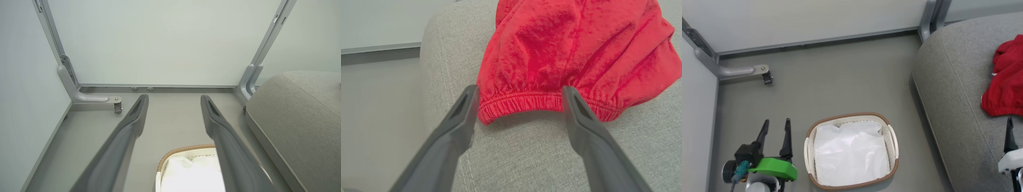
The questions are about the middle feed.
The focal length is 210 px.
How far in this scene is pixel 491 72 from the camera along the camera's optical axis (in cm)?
19.2

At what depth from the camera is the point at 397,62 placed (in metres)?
0.74

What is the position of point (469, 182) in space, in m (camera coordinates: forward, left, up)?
(0.195, 0.037, -0.078)

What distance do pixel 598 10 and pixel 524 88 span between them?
9.2 centimetres

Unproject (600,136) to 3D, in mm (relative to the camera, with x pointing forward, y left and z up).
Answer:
(77, -32, -15)

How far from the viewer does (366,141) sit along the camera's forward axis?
54.2cm

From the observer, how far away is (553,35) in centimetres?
18.0

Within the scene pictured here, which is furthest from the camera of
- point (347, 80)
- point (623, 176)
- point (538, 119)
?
point (347, 80)

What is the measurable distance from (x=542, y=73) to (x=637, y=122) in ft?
0.39

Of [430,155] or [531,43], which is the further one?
[531,43]

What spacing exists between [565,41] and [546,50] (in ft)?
0.06

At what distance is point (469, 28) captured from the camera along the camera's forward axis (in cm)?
32.6

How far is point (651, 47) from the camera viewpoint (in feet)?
0.58

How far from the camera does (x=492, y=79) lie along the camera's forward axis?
191 mm

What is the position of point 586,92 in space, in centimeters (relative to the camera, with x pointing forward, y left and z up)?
(18.1, -6.5, 0.3)

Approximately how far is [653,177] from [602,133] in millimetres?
150

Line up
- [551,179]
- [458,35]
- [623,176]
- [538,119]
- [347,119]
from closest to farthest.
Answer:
[623,176] → [551,179] → [538,119] → [458,35] → [347,119]

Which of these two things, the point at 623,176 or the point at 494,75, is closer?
the point at 623,176

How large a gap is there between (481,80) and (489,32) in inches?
5.76

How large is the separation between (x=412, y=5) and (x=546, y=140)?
622 millimetres

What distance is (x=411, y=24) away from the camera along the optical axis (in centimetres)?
65.6

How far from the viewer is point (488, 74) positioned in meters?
0.19

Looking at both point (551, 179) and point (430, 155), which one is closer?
point (430, 155)
